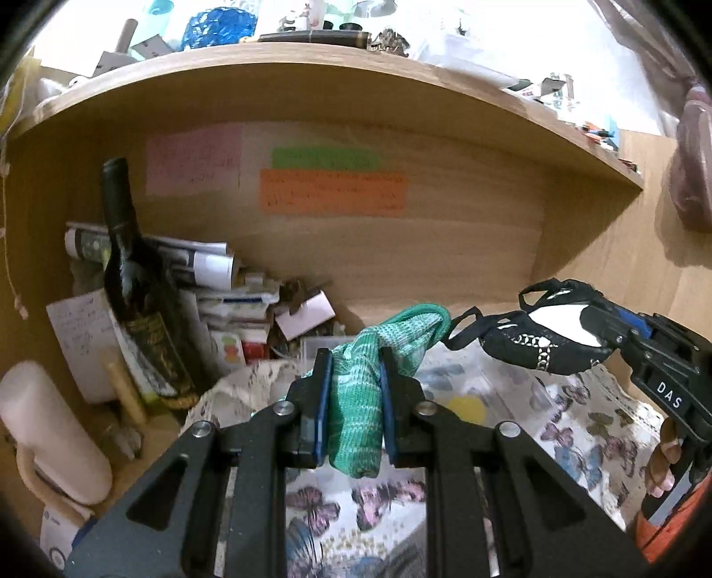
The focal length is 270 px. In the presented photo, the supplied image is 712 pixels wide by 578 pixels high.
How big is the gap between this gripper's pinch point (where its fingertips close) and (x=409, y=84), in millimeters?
170

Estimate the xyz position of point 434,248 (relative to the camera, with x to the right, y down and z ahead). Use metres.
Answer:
(0.127, -0.063, 0.430)

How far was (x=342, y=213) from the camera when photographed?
374 mm

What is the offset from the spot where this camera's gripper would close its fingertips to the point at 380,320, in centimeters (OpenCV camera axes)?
(4.2, 2.3, 33.4)

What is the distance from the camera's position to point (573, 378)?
330mm

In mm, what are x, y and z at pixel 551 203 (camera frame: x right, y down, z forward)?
(390, -167, 426)

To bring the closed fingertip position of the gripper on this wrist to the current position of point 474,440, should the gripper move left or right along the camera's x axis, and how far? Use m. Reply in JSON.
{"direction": "right", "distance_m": 0.035}

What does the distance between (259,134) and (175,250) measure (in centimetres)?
18.8

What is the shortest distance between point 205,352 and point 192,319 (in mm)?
47

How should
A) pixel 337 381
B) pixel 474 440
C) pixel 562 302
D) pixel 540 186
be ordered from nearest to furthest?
pixel 474 440 < pixel 337 381 < pixel 562 302 < pixel 540 186

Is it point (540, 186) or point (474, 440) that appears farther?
point (540, 186)

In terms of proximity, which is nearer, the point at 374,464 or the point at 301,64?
the point at 374,464

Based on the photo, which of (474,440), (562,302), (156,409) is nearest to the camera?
(474,440)

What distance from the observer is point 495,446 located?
0.061m

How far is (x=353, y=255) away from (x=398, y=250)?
71mm

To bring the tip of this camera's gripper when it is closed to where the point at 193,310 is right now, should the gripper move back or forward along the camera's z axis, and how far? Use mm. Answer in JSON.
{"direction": "forward", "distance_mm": 110}

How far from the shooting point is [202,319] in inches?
10.02

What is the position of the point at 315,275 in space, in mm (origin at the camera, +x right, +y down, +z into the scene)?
(-61, -17, 405)

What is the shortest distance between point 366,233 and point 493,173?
24.4 cm

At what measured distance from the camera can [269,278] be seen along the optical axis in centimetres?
38.8

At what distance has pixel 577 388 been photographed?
0.313 metres

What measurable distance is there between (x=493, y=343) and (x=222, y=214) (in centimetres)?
35.1

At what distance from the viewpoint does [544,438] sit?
0.822 ft

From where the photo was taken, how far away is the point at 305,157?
32.9 centimetres

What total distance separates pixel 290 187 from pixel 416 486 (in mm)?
384

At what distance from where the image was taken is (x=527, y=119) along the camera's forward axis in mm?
151

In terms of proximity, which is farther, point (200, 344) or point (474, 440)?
point (200, 344)
